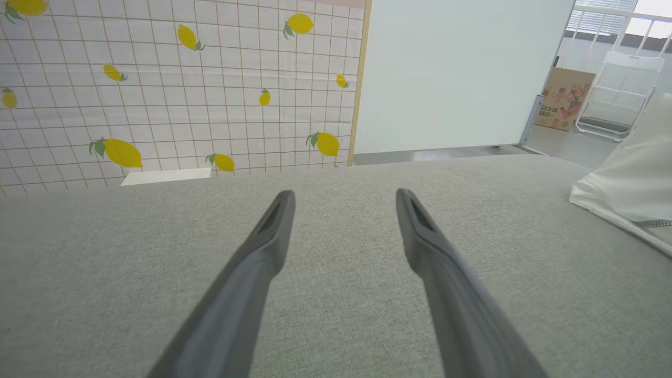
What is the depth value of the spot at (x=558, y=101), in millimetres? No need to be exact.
2223mm

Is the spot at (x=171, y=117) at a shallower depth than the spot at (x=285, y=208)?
Nope

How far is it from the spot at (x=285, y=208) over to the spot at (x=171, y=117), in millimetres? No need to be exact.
737mm

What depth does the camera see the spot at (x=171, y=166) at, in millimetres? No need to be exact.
733mm

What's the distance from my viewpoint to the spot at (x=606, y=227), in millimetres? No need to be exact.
270mm

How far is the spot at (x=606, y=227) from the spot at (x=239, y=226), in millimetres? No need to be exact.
387mm

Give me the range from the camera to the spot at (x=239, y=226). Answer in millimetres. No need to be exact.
218mm

